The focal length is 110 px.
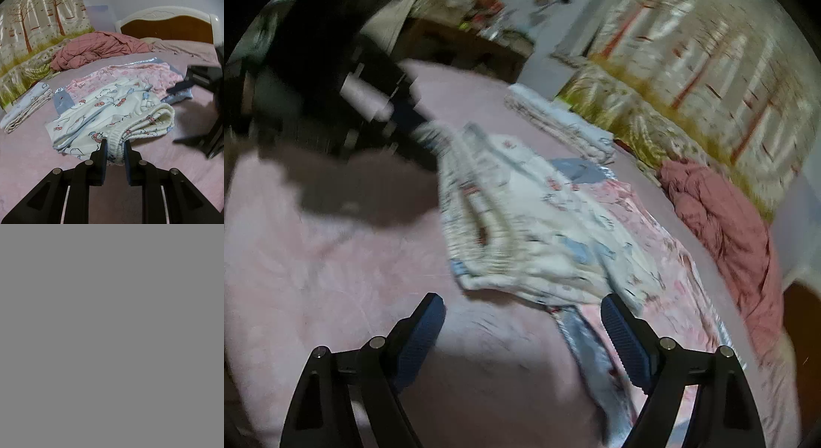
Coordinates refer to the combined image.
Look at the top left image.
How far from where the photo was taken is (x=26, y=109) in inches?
14.71

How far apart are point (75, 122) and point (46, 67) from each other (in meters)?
1.16

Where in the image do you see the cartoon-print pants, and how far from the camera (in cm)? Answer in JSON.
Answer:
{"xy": [115, 110], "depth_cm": 19.9}

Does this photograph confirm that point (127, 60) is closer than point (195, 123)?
No

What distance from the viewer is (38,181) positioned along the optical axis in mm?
136

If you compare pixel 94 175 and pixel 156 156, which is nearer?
pixel 94 175

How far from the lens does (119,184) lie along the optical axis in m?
0.12

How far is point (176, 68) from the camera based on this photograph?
373 mm

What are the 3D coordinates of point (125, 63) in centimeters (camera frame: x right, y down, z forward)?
(8.1, -29.2, 58.0)

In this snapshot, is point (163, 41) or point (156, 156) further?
point (163, 41)

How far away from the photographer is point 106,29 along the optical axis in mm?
1213

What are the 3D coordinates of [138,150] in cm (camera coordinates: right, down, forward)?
(4.3, 6.1, 15.7)

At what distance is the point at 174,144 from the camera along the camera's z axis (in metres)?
0.14

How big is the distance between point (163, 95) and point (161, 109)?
0.09m

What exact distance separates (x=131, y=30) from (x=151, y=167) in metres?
1.60

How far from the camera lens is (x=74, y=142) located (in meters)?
0.18

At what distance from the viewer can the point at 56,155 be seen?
0.18m

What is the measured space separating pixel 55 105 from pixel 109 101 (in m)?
0.23
